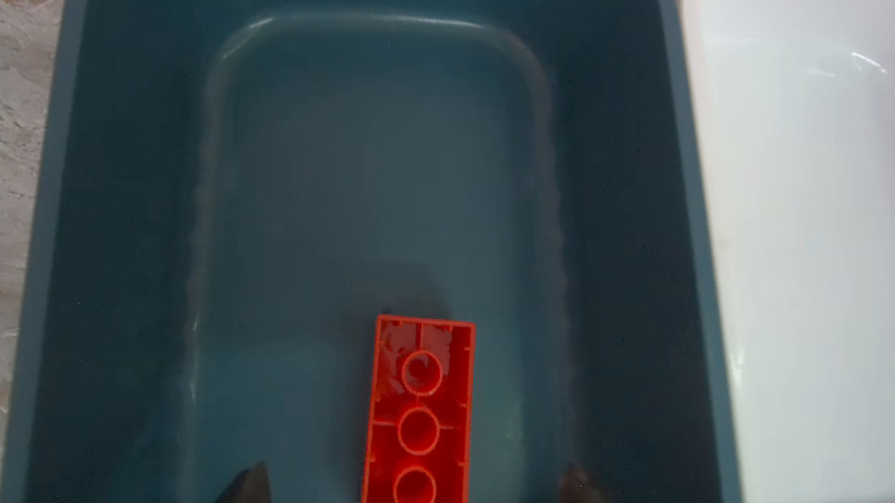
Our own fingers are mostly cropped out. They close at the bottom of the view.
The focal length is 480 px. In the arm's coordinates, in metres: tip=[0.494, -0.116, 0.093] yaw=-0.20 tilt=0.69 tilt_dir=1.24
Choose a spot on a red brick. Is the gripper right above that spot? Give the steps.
Red brick: at (418, 435)
Spot straight below the gripper: (391, 436)
Gap right in the image ≈ 0.008 m
Gap up in the image ≈ 0.000 m
Image right, in the arm's axes = (cos(yaw), sin(yaw)) = (cos(-0.20), sin(-0.20)) = (0.980, -0.199)
Image up, in the arm's axes = (-sin(yaw), cos(yaw)) = (0.199, 0.980)
Move = gap right × image right + gap up × image up = 0.008 × (0.980, -0.199) + 0.000 × (0.199, 0.980) = (0.008, -0.002) m
Goal = tip + move = (0.494, -0.116) + (0.008, -0.002) = (0.502, -0.118) m
Distance to move = √(0.008² + (-0.002)²) = 0.008 m
Lined up (within 0.02 m)? 0.008 < 0.02, so yes
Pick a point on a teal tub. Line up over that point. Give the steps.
Teal tub: at (94, 97)
Spot straight below the gripper: (391, 436)
Gap right in the image ≈ -0.079 m
Gap up in the image ≈ 0.084 m
Image right, in the arm's axes = (cos(yaw), sin(yaw)) = (cos(-0.20), sin(-0.20)) = (0.980, -0.199)
Image up, in the arm's axes = (-sin(yaw), cos(yaw)) = (0.199, 0.980)
Move = gap right × image right + gap up × image up = -0.079 × (0.980, -0.199) + 0.084 × (0.199, 0.980) = (-0.061, 0.098) m
Goal = tip + move = (0.494, -0.116) + (-0.061, 0.098) = (0.433, -0.018) m
Distance to move = √((-0.061)² + 0.098²) = 0.115 m
Already lined up (within 0.02 m)? 0.115 ≥ 0.02, so no
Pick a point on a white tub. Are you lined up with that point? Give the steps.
White tub: at (718, 245)
Spot straight below the gripper: (391, 436)
Gap right in the image ≈ 0.082 m
Gap up in the image ≈ 0.049 m
Image right, in the arm's axes = (cos(yaw), sin(yaw)) = (cos(-0.20), sin(-0.20)) = (0.980, -0.199)
Image up, in the arm's axes = (-sin(yaw), cos(yaw)) = (0.199, 0.980)
Move = gap right × image right + gap up × image up = 0.082 × (0.980, -0.199) + 0.049 × (0.199, 0.980) = (0.090, 0.032) m
Goal = tip + move = (0.494, -0.116) + (0.090, 0.032) = (0.584, -0.084) m
Distance to move = √(0.090² + 0.032²) = 0.096 m
Lined up (within 0.02 m)? 0.096 ≥ 0.02, so no
